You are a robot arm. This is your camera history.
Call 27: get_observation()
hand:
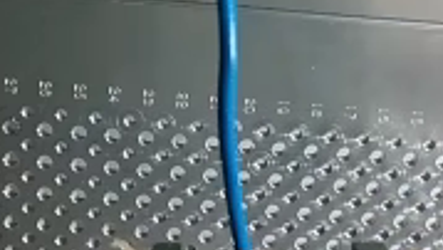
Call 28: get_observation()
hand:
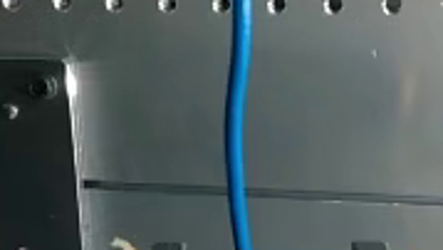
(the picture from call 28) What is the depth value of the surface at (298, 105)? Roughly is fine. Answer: That's 272 millimeters.
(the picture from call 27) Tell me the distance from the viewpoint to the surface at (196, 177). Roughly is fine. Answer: The camera is 452 millimeters from the surface at (196, 177).
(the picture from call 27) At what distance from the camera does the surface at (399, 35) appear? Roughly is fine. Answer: Its depth is about 428 millimeters.
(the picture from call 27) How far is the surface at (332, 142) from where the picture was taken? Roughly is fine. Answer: I'd say 444 millimeters.
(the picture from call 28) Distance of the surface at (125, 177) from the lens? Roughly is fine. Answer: Depth: 293 millimeters.
